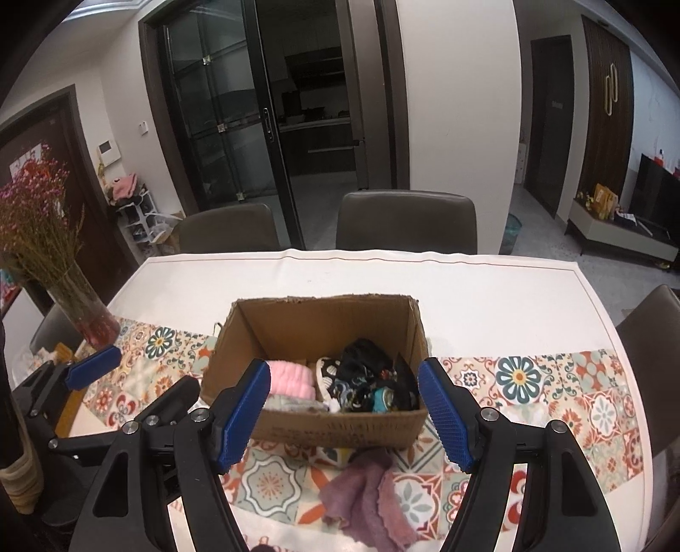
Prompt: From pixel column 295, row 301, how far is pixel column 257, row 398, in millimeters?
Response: 228 millimetres.

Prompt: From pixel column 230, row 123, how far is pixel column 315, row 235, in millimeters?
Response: 1165 millimetres.

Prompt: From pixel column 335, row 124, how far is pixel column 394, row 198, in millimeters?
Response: 2838 millimetres.

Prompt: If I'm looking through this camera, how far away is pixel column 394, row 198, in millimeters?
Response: 638 millimetres.

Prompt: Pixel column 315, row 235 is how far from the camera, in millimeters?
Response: 2172 millimetres.

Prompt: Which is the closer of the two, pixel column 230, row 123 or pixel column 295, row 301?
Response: Pixel column 295, row 301.

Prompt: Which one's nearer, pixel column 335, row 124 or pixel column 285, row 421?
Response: Pixel column 285, row 421.

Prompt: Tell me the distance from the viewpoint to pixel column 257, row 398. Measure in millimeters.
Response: 102 millimetres.

